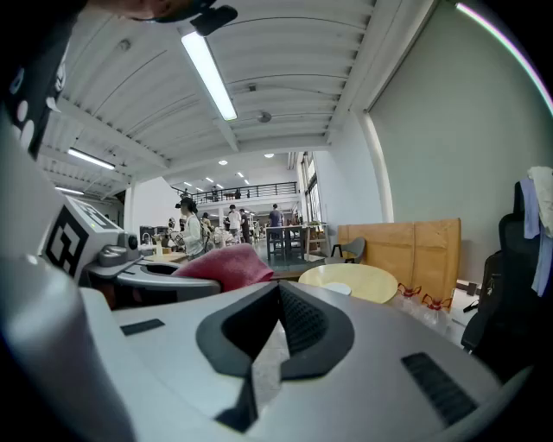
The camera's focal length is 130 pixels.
(1) Who's farther from the camera here, the spot at x=273, y=147 or the spot at x=391, y=269?
Solution: spot at x=273, y=147
(2) From the camera's viewpoint, is the spot at x=272, y=262 closer in than the spot at x=278, y=274?
Solution: no
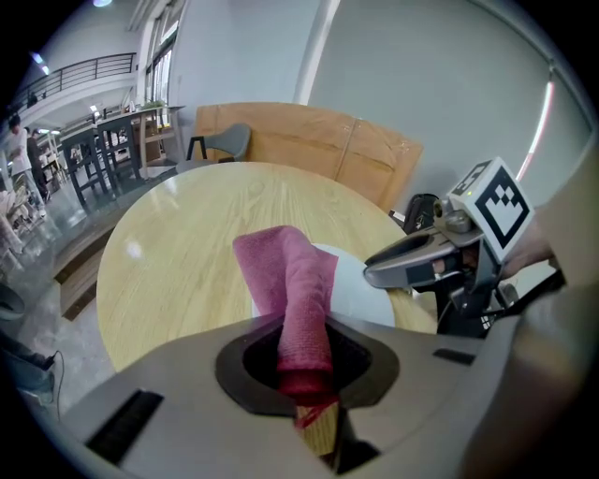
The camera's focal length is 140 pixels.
(3) Who's farther from the camera here, the spot at x=356, y=305 or the spot at x=383, y=252?
Solution: spot at x=383, y=252
(4) From the camera's viewpoint, is the spot at x=251, y=255 closer in than the spot at x=292, y=111?
Solution: yes
